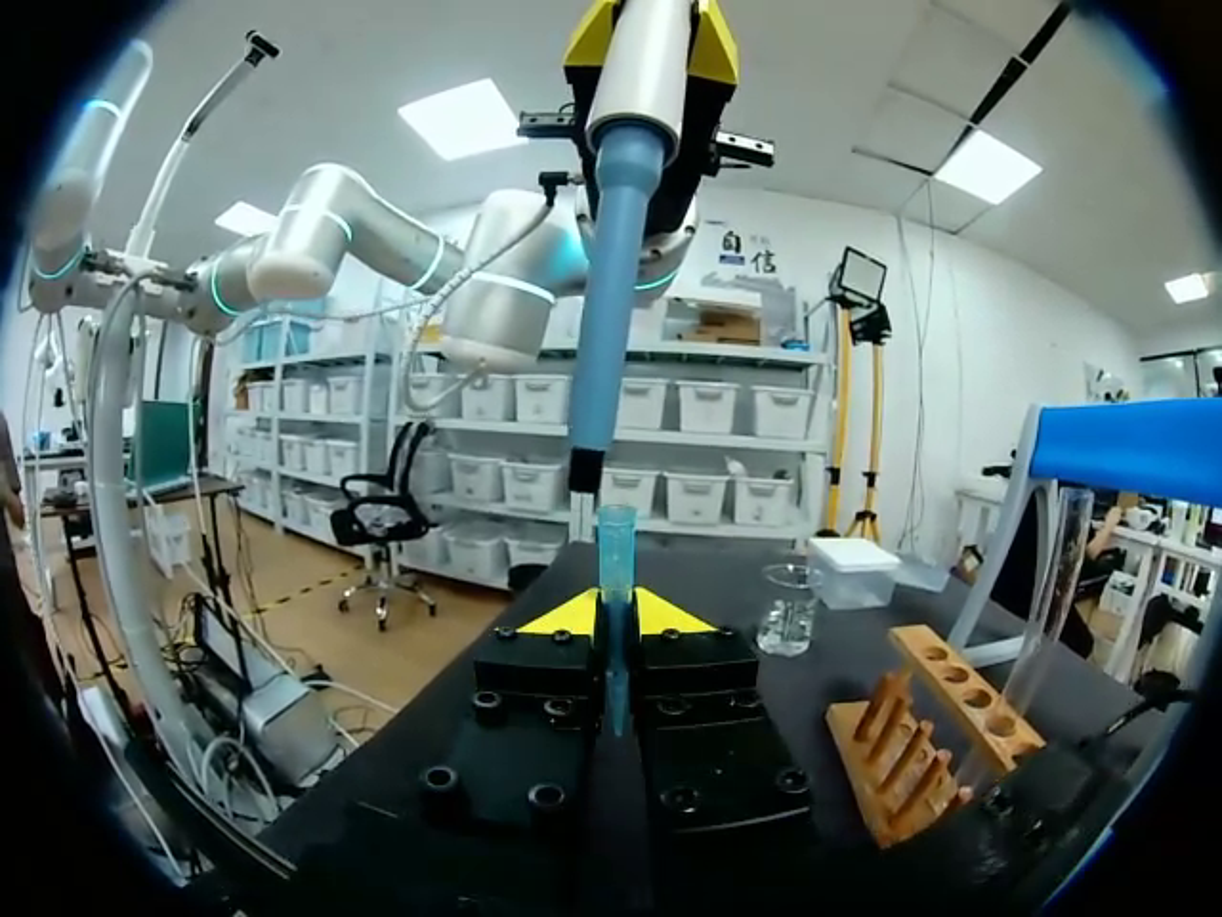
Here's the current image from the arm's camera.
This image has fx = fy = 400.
need width of the white box seen at x=707, y=402
(in cm)

24.7 cm.

Next: the bluish tube seen at x=631, y=148 or the white box seen at x=707, y=402, which is closer to the camera?

The bluish tube.

Measure the straight-line distance from the bluish tube seen at x=631, y=148 to the white box seen at x=707, y=402. (in cm)

177.1 cm.

